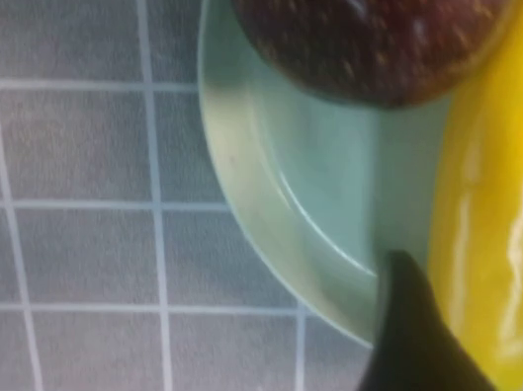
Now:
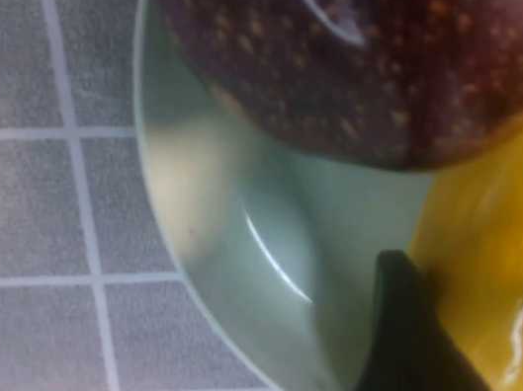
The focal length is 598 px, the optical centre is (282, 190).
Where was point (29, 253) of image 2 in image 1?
[108, 181]
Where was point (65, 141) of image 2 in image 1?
[143, 93]
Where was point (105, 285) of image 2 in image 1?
[163, 211]
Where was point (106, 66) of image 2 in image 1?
[177, 37]
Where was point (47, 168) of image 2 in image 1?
[128, 114]
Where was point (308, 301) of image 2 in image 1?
[320, 230]
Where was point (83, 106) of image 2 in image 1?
[158, 66]
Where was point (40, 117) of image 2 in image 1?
[126, 74]
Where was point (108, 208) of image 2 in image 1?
[169, 149]
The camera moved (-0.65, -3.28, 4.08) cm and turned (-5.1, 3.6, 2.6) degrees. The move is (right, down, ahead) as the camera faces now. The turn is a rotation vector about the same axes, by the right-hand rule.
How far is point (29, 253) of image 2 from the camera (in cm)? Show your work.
Same point in image 1: (108, 181)
Lens distortion: small
With the camera's turn undone = (108, 181) rotated by (5.1, -3.6, -2.6) degrees = (64, 136)
Disparity in y = 136 − 253 = -117 px
Pixels from centre = 136 − 190 = -54 px
Depth = (focal length × move down − pixels from centre × move ahead) / disparity = (598 × (-3.28) − (-54) × 4.08) / (-117) = (-1961.44 − (-220.32)) / (-117) = -1741.12 / (-117) = 14.9 cm
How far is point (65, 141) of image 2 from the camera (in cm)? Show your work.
Same point in image 1: (143, 93)
Lens distortion: small
With the camera's turn undone = (143, 93) rotated by (5.1, -3.6, -2.6) degrees = (94, 43)
Disparity in y = 43 − 141 = -98 px
Pixels from centre = 43 − 190 = -147 px
Depth = (focal length × move down − pixels from centre × move ahead) / disparity = (598 × (-3.28) − (-147) × 4.08) / (-98) = (-1961.44 − (-599.76)) / (-98) = -1361.68 / (-98) = 13.9 cm
